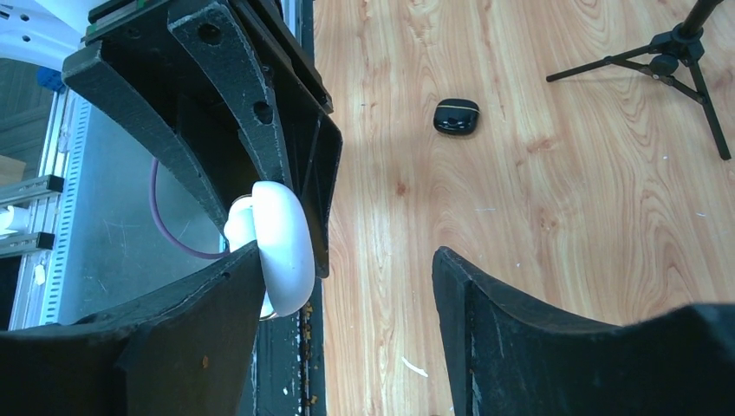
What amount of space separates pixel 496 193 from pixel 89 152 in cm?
74.1

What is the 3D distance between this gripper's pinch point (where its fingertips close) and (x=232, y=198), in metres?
0.06

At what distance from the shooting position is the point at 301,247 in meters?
0.14

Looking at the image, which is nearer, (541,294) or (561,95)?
(541,294)

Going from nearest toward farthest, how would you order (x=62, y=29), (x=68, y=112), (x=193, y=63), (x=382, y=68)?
(x=193, y=63) → (x=62, y=29) → (x=382, y=68) → (x=68, y=112)

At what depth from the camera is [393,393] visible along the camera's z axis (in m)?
0.42

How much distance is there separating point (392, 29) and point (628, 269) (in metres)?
0.43

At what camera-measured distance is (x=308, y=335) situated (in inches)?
18.70

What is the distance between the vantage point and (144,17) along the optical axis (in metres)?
0.13

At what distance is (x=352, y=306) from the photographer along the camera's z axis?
1.501ft

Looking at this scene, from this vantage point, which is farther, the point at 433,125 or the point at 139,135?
the point at 433,125

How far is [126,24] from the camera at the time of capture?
0.13 m

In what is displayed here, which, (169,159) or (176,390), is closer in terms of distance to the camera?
(176,390)

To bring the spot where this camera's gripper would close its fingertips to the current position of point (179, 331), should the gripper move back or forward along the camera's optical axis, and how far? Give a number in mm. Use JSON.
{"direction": "back", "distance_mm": 71}

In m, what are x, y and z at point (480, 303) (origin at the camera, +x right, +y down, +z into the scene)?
(0.027, 0.023, 0.087)

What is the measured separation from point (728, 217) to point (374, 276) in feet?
1.18

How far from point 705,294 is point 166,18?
46.7 centimetres

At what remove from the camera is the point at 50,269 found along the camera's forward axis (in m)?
0.67

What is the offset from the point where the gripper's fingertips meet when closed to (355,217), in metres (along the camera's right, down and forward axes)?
(-0.004, -0.003, 0.336)

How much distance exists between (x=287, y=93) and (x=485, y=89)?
1.211ft

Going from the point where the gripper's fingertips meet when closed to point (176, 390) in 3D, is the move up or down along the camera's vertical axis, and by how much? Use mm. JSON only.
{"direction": "down", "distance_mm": 20}

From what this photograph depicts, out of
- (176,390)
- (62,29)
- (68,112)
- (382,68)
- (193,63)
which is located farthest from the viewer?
(68,112)

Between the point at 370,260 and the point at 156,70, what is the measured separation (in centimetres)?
35.2

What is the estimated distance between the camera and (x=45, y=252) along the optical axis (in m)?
0.68

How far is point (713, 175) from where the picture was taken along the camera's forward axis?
1.191 feet

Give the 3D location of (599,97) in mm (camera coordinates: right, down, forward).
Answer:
(267, -123, 417)

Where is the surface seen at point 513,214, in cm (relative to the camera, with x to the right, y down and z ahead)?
(16.9, 1.0, 41.9)
